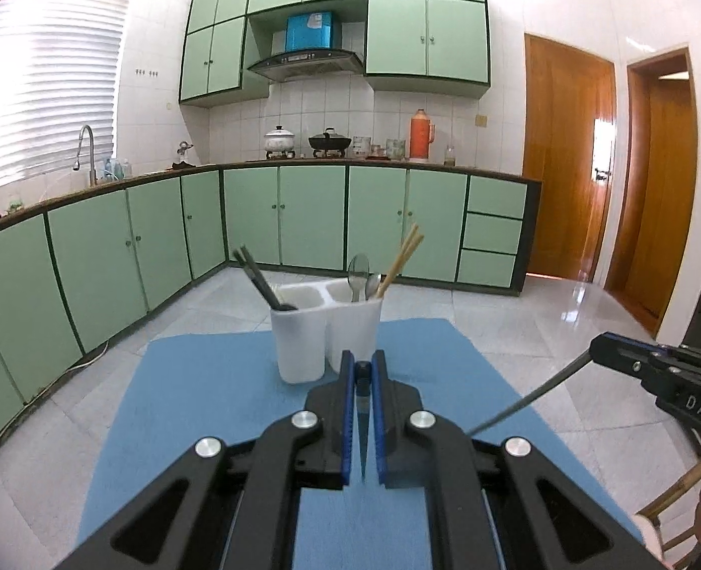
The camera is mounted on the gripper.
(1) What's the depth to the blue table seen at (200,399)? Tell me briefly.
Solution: That's 36.7 cm.
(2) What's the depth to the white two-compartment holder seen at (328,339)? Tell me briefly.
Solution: That's 41.0 cm.
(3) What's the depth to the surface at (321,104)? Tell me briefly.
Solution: That's 213.5 cm.
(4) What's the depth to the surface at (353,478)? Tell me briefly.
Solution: That's 27.6 cm.
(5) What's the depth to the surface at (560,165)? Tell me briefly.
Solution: That's 188.0 cm.
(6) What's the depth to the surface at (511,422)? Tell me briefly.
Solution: That's 33.3 cm.
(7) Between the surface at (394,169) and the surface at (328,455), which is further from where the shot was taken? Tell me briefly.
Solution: The surface at (394,169) is further away.
